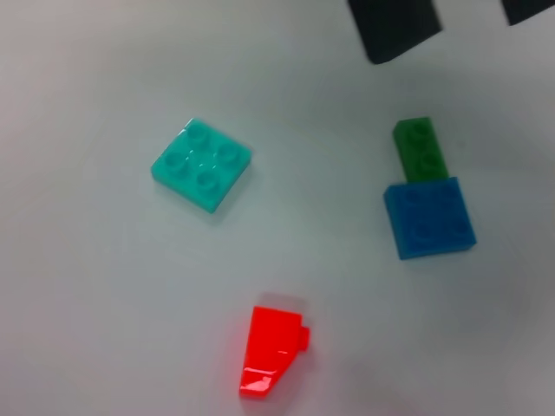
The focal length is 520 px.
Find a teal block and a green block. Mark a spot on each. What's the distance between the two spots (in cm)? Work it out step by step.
Teal block: pixel (202, 164), depth ~ 22.4 cm
Green block: pixel (420, 149), depth ~ 23.5 cm
Offset across the image ~ 9.6 cm
Depth offset = 23.5 - 22.4 = 1.1 cm
Straight-line distance = sqrt(offset across the image**2 + depth offset**2) = sqrt(9.6**2 + 1.1**2) = 9.7 cm
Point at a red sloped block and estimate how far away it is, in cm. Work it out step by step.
Position in the image: (271, 350)
Opposite edges: (268, 393), (283, 311)
Size in the image = sqrt((283 - 268)**2 + (393 - 311)**2) = 83 px
Real size ~ 3.0 cm
Depth = focal length * real size / size in the image = 520 * 3.0 / 83 = 18.8 cm
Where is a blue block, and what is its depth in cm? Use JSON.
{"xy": [431, 217], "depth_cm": 22.4}
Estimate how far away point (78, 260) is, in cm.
21.4
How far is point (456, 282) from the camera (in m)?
0.224
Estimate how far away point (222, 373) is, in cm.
20.3
